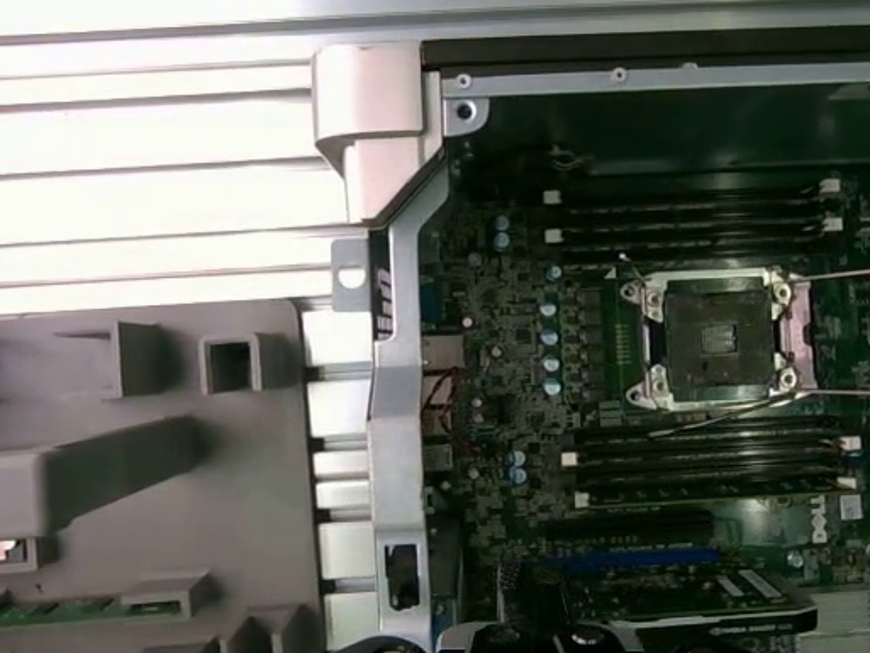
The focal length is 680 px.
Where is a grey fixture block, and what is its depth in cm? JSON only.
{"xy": [24, 496], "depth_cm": 23.0}
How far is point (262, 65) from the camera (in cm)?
38.2
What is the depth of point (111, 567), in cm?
36.7
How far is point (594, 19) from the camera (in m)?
0.383
